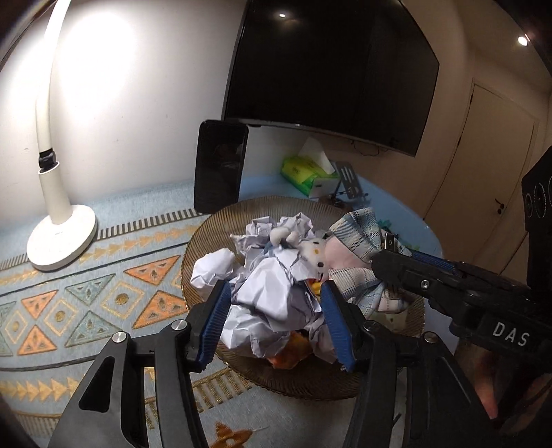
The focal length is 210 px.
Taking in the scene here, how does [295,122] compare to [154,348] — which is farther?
[295,122]

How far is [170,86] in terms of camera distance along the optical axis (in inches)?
10.98

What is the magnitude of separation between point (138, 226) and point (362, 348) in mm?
338

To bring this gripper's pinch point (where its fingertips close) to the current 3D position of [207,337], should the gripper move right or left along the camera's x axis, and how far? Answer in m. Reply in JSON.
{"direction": "left", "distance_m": 0.026}

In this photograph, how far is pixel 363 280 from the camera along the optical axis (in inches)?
5.66

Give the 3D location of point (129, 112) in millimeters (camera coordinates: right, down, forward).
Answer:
(-250, -204, 263)

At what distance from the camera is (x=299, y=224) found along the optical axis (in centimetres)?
26.2

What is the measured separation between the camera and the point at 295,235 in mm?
206

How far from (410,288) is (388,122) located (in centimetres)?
64.0

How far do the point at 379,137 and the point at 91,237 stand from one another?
733mm

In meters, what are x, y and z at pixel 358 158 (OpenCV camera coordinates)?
(0.310, -0.264, 0.701)

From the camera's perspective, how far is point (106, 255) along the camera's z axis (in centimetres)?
22.7

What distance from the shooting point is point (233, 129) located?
28.6 centimetres

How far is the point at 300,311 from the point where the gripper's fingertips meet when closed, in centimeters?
3.4

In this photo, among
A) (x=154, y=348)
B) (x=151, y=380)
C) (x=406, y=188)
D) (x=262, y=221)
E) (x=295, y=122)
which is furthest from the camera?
(x=406, y=188)

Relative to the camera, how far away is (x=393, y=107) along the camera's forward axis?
0.497 meters

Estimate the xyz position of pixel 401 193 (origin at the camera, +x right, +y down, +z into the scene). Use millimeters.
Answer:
(836, -240, 1193)

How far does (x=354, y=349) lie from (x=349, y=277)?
0.092 m

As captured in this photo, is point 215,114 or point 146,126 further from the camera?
point 215,114

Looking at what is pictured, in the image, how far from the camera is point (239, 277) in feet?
0.542

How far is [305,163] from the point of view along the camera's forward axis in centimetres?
51.2

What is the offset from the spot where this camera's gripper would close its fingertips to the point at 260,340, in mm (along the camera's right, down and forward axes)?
(-9, 44, 7)

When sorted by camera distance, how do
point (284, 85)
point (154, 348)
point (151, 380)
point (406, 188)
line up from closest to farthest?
point (154, 348) < point (151, 380) < point (284, 85) < point (406, 188)

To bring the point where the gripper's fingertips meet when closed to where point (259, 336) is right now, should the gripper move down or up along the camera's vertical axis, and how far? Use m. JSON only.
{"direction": "down", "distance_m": 0.042}

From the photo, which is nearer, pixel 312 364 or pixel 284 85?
pixel 312 364

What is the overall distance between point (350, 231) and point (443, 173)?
8.021 ft

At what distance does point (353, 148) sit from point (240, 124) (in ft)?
1.649
